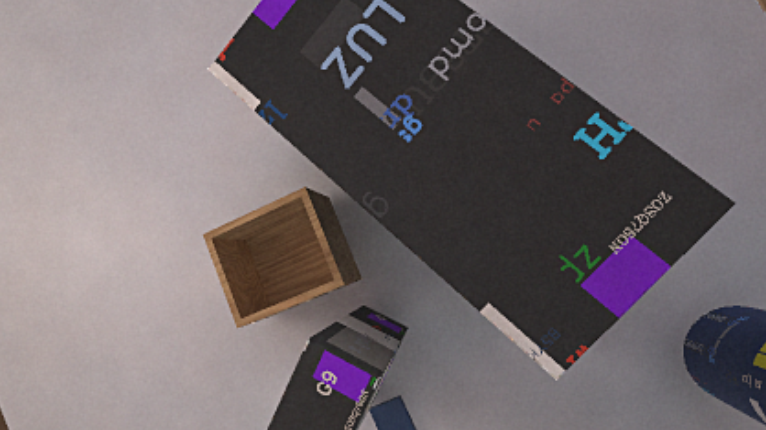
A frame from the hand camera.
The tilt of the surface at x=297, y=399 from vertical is 90°.
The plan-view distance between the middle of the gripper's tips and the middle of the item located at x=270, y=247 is 0.083 m.
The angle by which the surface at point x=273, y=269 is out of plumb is 90°.
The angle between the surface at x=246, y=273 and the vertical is 0°.
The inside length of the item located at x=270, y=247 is 0.061 m.
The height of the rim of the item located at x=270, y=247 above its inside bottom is 0.047 m.
